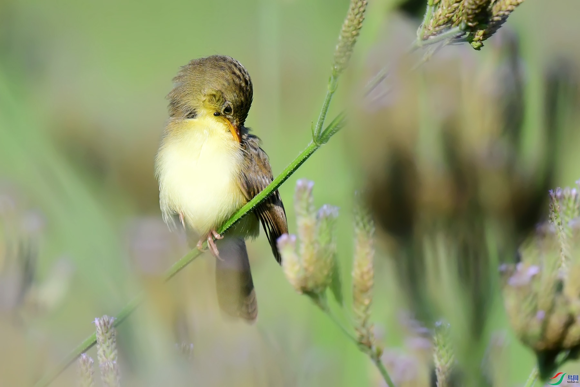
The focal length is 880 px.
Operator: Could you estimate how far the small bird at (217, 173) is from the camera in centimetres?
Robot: 30.5 cm
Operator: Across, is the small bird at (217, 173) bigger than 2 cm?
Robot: yep
